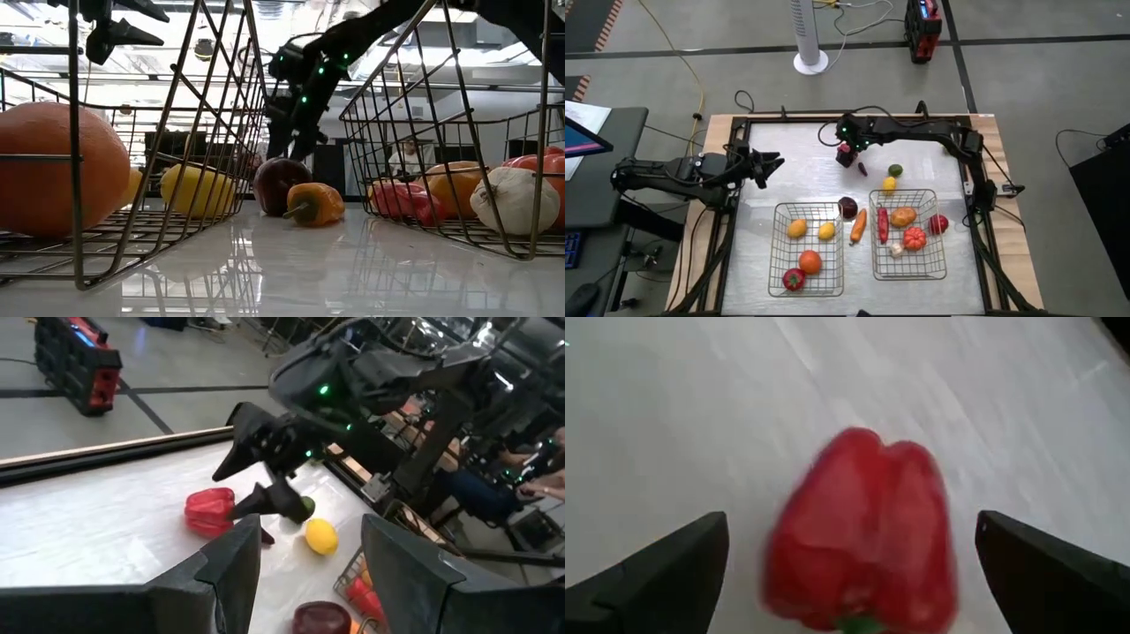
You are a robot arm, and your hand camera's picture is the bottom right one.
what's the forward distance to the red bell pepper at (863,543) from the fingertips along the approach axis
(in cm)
0.9 cm.
